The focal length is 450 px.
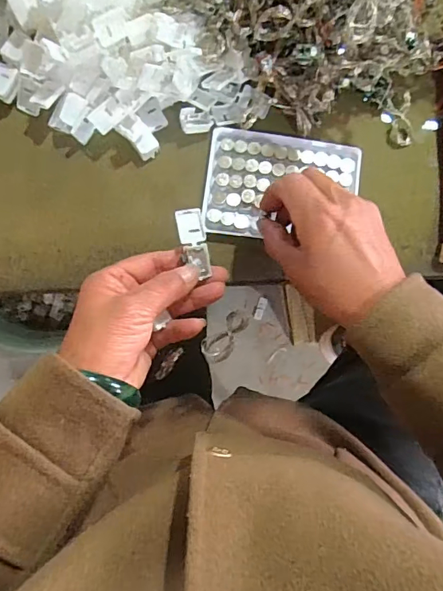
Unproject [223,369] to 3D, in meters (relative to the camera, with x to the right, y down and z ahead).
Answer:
(0.005, 0.172, 1.055)

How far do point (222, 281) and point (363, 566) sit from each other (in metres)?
0.205

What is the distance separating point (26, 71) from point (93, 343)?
0.788ft

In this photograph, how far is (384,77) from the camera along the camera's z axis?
39.5 cm

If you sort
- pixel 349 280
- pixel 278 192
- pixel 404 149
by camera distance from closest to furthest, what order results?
pixel 349 280 < pixel 278 192 < pixel 404 149

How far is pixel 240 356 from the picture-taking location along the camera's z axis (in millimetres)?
1060

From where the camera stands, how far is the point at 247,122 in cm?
38.9

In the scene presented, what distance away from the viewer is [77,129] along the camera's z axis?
375 mm

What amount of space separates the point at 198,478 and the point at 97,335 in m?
0.111

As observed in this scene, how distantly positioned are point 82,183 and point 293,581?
0.326 m

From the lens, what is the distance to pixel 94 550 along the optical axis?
22.1 cm

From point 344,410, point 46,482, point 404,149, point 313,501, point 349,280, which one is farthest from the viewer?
point 344,410

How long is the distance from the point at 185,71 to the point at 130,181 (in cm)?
9.7

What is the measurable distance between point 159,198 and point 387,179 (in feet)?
0.654

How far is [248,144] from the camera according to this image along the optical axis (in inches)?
15.16

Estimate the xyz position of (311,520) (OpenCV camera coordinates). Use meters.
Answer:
(0.042, 0.106, 0.211)

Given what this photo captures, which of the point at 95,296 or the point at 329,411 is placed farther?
the point at 329,411

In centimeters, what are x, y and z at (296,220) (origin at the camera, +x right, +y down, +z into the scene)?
(5.0, -5.0, 30.2)

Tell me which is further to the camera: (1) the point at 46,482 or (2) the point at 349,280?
(2) the point at 349,280

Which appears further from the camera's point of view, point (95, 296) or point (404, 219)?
point (404, 219)

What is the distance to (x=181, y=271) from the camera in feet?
1.067

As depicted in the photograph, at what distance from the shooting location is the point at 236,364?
3.466 feet

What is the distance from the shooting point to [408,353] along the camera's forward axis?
0.906 ft
